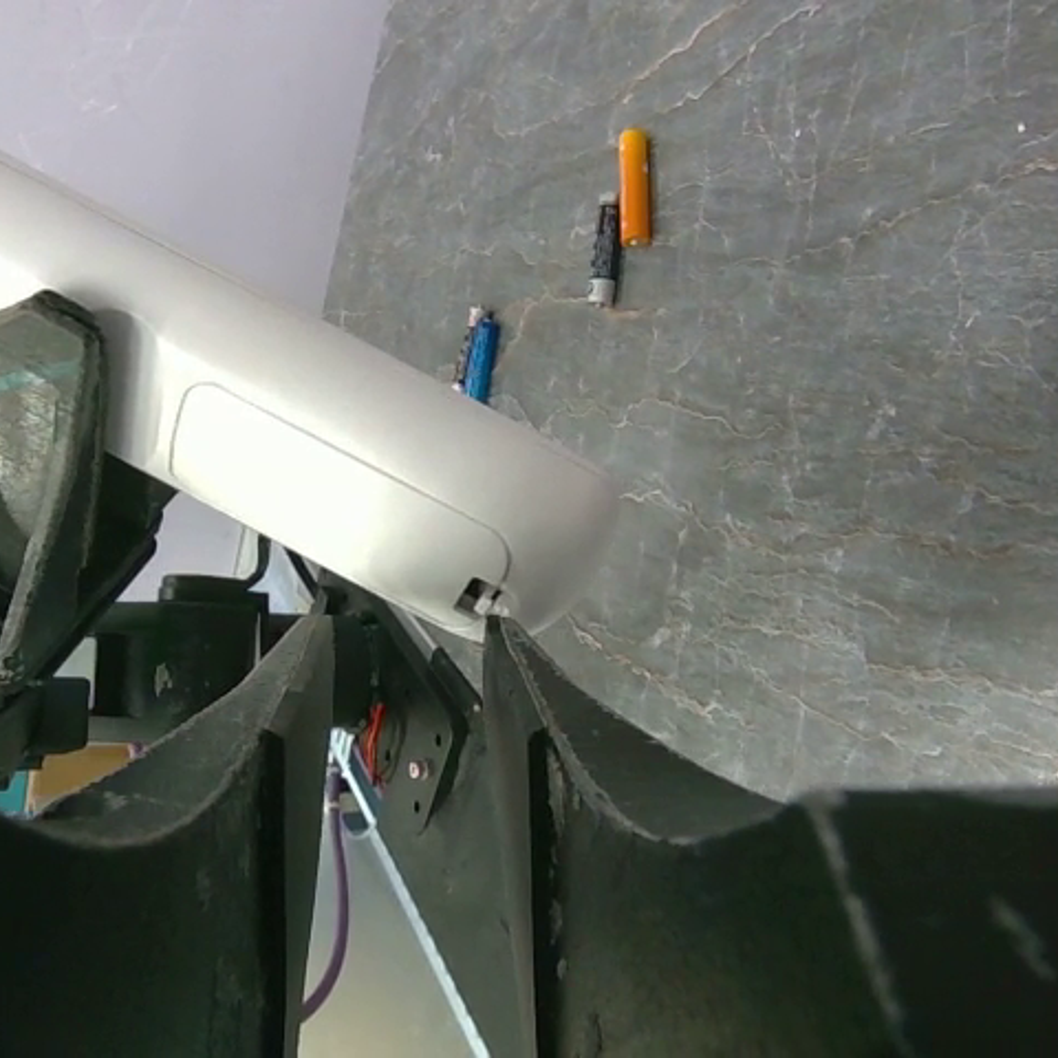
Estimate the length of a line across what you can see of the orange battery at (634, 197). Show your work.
Actual size ≈ 4.5 cm
Opposite edges: (633, 128), (636, 245)
Size in the image = sqrt((636 - 633)^2 + (245 - 128)^2) = 117 px
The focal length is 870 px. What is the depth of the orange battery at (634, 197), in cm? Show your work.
Depth = focal length * actual size / size in the image = 870 * 4.5 / 117 = 33.5 cm
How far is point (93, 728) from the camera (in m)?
0.396
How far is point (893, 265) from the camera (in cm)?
22.7
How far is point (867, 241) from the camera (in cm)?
23.5
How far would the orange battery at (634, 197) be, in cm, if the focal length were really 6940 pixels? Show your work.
Depth = focal length * actual size / size in the image = 6940 * 4.5 / 117 = 266.9 cm
